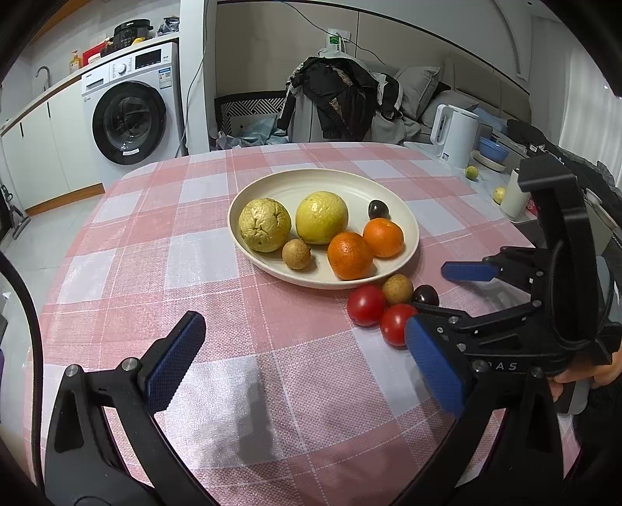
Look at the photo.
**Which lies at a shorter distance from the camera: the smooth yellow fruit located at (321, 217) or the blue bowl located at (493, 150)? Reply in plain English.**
Of the smooth yellow fruit located at (321, 217) and the blue bowl located at (493, 150), nearest the camera position is the smooth yellow fruit.

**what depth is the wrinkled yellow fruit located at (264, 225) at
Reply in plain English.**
Relative to the camera, the wrinkled yellow fruit located at (264, 225) sits at a depth of 19.5 centimeters.

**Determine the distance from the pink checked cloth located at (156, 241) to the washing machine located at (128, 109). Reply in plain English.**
The distance of the pink checked cloth located at (156, 241) from the washing machine located at (128, 109) is about 139.2 centimeters.

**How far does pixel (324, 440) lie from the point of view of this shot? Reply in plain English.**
Pixel (324, 440) is at a depth of 10.8 centimeters.

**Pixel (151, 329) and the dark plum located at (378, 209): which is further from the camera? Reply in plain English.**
Comparing how far pixel (151, 329) and the dark plum located at (378, 209) are from the camera, the farther is the dark plum located at (378, 209).

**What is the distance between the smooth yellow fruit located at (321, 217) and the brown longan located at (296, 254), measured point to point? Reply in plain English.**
The distance from the smooth yellow fruit located at (321, 217) to the brown longan located at (296, 254) is 3.8 centimeters.

